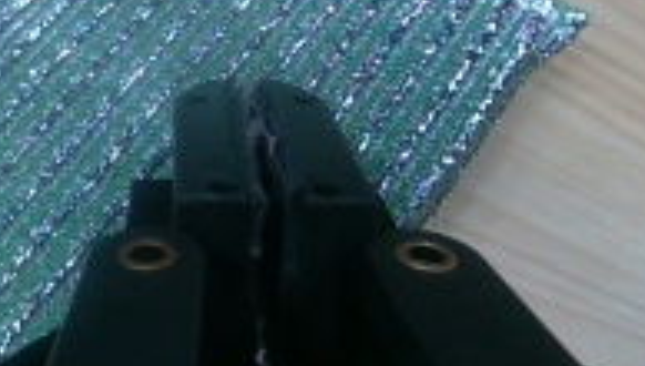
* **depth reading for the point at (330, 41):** 13 cm
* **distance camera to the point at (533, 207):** 14 cm
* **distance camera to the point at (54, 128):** 13 cm
